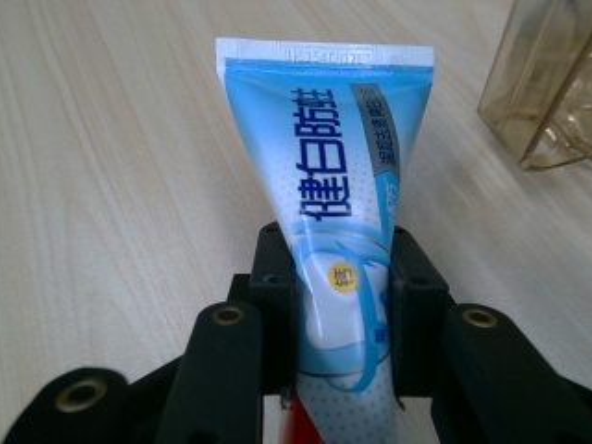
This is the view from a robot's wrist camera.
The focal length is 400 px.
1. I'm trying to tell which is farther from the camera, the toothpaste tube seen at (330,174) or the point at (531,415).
toothpaste tube seen at (330,174)
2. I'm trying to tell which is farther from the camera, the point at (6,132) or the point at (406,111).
point at (6,132)
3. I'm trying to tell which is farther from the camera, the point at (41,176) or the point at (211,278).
point at (41,176)
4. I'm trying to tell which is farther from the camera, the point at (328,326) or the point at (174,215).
point at (174,215)
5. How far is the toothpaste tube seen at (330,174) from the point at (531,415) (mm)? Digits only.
55
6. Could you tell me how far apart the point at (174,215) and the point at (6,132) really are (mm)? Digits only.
92
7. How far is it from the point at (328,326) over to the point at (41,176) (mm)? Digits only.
143
